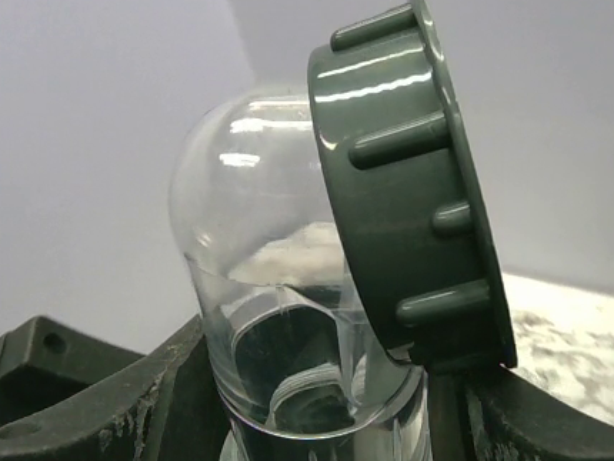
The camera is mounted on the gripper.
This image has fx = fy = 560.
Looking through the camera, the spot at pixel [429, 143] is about 3.4 in away.
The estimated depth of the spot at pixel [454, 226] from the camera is 3.4 in.
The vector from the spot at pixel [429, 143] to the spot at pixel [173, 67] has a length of 28.5 in.
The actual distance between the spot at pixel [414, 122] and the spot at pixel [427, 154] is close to 0.2 in.
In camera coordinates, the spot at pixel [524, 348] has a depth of 26.2 in.
